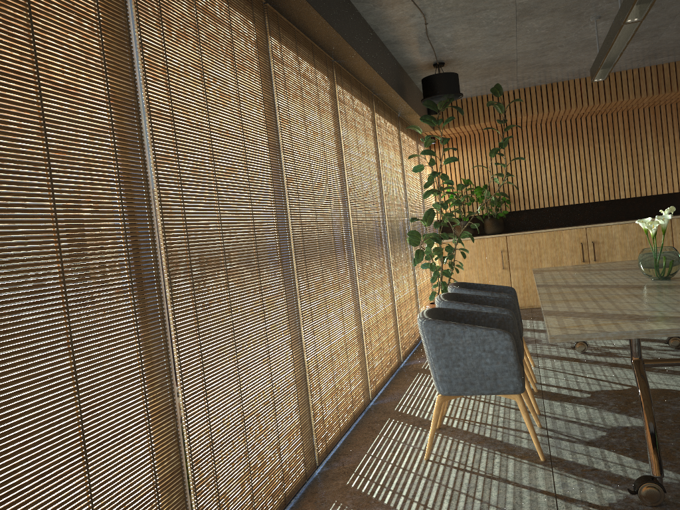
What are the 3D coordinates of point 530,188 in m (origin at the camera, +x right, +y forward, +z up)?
(3.31, 10.21, 1.16)

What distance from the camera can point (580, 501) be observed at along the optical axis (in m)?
3.09

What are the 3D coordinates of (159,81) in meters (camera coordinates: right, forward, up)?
(-0.78, 2.54, 0.75)

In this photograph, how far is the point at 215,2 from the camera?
3.13 meters

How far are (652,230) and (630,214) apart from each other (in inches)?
241

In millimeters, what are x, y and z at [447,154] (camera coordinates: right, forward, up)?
(1940, 10587, 1809)

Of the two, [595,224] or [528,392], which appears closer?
[528,392]

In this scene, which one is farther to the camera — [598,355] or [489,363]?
[598,355]

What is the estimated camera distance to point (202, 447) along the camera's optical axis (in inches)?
102

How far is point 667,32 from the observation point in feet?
22.8

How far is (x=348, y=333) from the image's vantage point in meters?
4.82

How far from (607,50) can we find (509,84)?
11.7ft

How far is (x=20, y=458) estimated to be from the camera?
5.50 feet

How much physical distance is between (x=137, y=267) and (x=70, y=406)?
1.95 ft

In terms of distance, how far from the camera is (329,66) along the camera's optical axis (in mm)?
5045

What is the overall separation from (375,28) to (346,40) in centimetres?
115

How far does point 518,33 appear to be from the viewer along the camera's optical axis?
6369 millimetres

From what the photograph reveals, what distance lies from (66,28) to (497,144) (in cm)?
916

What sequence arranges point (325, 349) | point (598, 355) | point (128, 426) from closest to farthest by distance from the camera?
point (128, 426)
point (325, 349)
point (598, 355)

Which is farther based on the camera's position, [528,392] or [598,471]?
[528,392]

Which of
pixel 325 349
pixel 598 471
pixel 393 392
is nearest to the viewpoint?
pixel 598 471

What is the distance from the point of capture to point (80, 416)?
1.91 metres

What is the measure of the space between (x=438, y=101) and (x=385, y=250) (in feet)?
6.90
